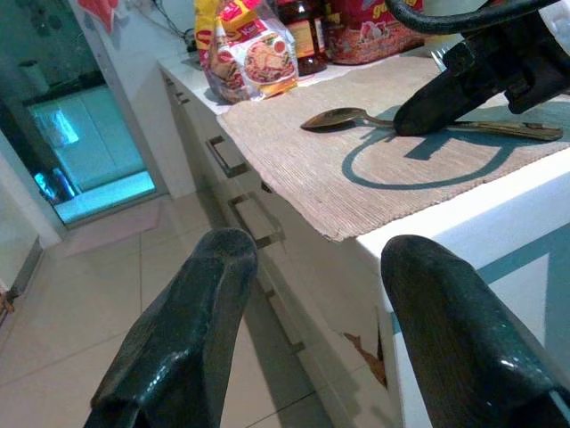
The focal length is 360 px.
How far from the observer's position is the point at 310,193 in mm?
226

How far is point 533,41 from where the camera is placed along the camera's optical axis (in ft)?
0.600

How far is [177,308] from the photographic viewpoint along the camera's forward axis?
6.5 cm

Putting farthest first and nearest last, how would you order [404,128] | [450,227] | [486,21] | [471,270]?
[404,128], [450,227], [486,21], [471,270]

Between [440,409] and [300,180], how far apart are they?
0.185 metres

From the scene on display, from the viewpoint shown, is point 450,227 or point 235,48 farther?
point 235,48

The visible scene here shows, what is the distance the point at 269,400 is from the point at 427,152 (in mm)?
832

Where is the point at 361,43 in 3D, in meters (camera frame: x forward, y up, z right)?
(0.491, 0.233, 0.098)

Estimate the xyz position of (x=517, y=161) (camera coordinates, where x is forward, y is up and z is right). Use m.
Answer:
(0.195, 0.029, 0.124)

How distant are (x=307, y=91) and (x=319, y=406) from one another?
727 millimetres

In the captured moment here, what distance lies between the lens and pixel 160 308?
2.60 inches

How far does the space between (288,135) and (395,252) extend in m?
0.245

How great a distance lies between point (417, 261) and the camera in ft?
0.283

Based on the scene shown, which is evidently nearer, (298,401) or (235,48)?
(235,48)

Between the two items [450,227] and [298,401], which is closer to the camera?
[450,227]

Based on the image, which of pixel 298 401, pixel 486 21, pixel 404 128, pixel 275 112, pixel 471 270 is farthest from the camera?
pixel 298 401

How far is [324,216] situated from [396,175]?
0.177ft

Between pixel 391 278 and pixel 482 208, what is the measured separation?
10.3 centimetres

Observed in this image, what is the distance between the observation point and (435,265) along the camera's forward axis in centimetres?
8.0

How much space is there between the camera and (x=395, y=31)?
0.495 meters

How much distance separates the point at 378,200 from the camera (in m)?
0.200

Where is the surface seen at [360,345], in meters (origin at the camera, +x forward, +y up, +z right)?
(0.296, -0.106, 0.058)

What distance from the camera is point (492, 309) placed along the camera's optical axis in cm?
6.5
